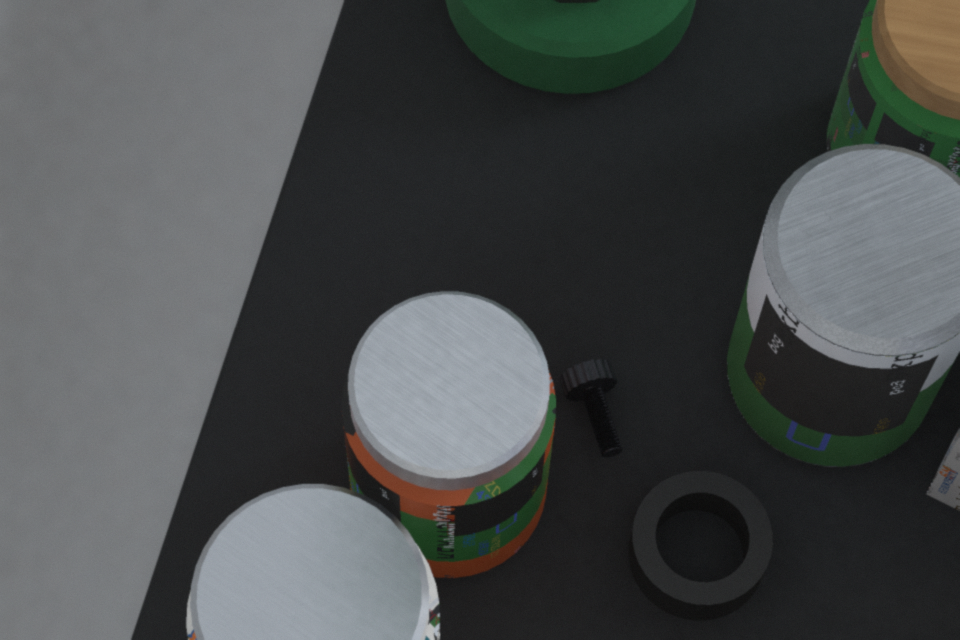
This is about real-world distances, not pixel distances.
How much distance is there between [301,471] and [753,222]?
191mm

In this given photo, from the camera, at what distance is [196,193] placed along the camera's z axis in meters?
1.500

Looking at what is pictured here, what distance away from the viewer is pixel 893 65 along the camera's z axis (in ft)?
2.503

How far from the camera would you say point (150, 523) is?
5.274 feet

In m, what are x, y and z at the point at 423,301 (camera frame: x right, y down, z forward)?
(-0.018, -0.006, 0.720)

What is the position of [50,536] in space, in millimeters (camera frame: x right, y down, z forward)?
(-252, 127, 1343)

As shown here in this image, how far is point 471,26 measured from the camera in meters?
0.852

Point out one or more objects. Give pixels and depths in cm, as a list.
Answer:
- jar (452, 427): 70.3 cm

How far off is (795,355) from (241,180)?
941 mm

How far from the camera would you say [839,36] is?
0.878 meters

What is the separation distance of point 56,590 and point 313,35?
21.65 inches

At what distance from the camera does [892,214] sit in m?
0.725

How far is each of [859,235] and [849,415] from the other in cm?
6.8

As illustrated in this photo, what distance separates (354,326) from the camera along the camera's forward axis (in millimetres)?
827

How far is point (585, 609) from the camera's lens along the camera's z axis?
78.5 cm

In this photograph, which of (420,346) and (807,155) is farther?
(807,155)

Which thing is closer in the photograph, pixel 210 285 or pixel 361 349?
pixel 361 349

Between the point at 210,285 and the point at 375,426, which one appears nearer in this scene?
the point at 375,426
